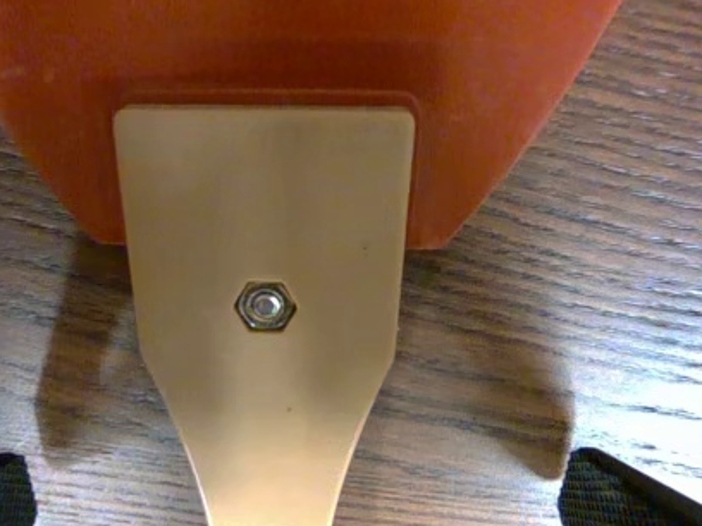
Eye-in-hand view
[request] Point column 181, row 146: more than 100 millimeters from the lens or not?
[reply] no
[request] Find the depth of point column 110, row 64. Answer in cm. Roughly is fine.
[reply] 6 centimeters
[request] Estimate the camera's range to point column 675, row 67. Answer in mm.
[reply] 79 millimeters
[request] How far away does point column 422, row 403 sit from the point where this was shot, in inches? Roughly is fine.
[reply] 4 inches
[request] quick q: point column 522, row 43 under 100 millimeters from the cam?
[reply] yes
